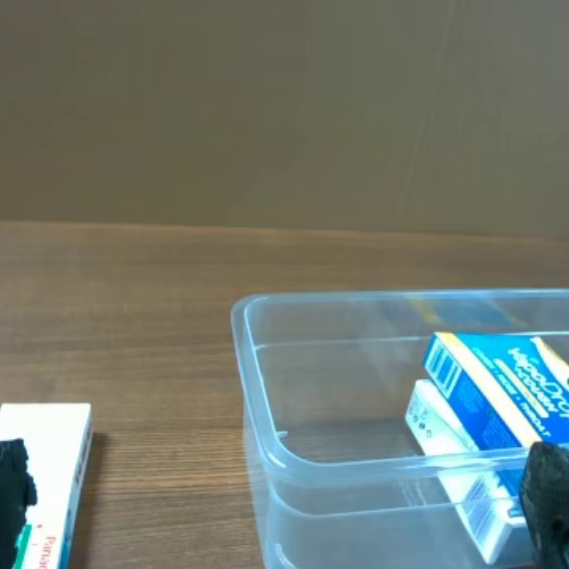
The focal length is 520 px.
[request] Estimate the sideways and vertical offset of the container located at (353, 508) from the gripper's line of sight.
[reply] Lining the jaws up with the container requires a translation of 0.031 m right and 0.103 m down.
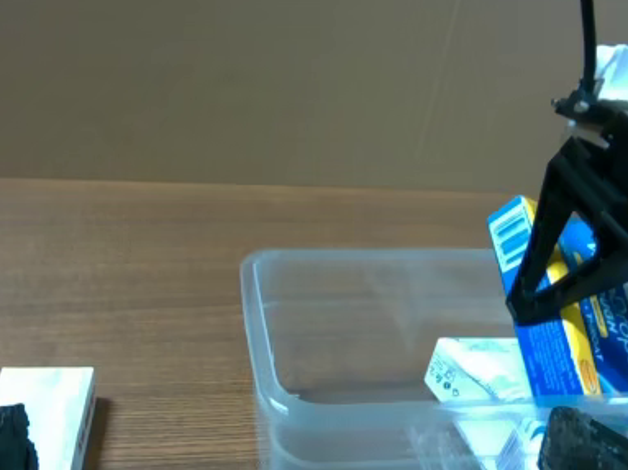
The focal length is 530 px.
[request] Estimate the sideways and vertical offset of the container located at (366, 459) from the gripper's line of sight.
[reply] Lining the jaws up with the container located at (366, 459) requires a translation of 0.030 m right and 0.092 m down.
